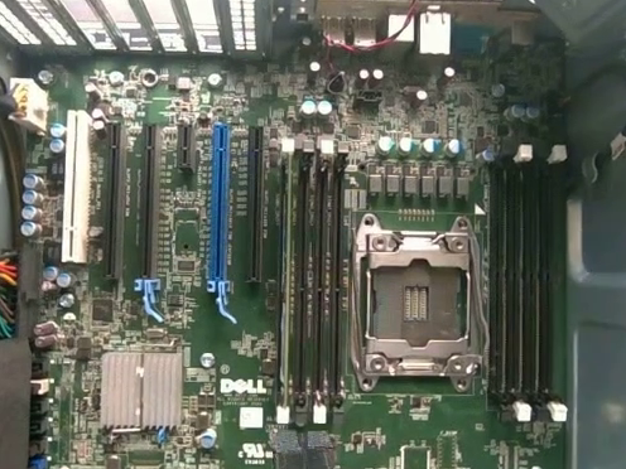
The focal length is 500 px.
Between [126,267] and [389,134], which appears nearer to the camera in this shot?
[126,267]

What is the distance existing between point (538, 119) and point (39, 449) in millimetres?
354

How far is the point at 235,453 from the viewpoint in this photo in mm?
282

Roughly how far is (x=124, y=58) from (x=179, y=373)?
19.1 centimetres

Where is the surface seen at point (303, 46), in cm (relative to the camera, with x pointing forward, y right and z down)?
(30.5, -0.6, -11.4)

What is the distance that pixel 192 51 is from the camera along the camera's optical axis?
292 mm

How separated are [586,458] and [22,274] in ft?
1.086

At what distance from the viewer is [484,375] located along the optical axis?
11.81 inches

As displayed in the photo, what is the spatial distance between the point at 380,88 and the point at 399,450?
217 millimetres

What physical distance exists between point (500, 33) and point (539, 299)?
0.530ft

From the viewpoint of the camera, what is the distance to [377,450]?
0.290 m

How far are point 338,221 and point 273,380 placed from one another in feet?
0.333

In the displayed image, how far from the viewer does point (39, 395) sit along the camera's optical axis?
0.271 meters

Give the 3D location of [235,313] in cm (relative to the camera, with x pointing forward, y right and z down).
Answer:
(28.9, -4.6, 4.7)

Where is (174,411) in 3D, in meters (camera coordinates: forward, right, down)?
(0.274, -0.079, 0.101)

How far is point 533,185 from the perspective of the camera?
0.309 meters

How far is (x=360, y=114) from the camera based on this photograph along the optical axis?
1.007ft

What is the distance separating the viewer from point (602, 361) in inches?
10.88

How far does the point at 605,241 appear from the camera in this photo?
0.930 ft

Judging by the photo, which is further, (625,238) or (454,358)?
(454,358)
